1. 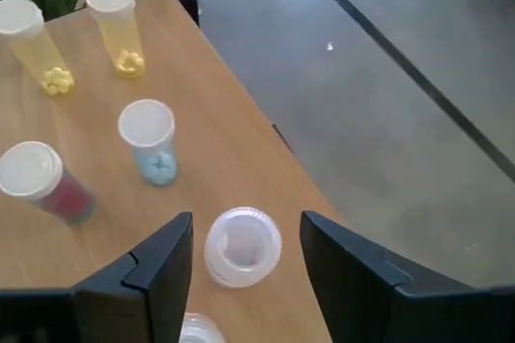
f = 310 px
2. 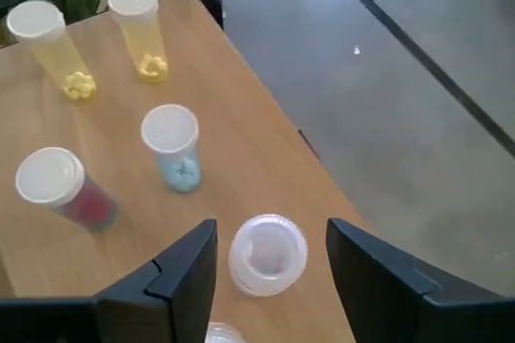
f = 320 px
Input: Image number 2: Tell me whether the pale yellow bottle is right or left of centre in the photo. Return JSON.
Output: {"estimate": "left"}
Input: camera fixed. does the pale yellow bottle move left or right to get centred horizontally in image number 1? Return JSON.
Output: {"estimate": "right"}
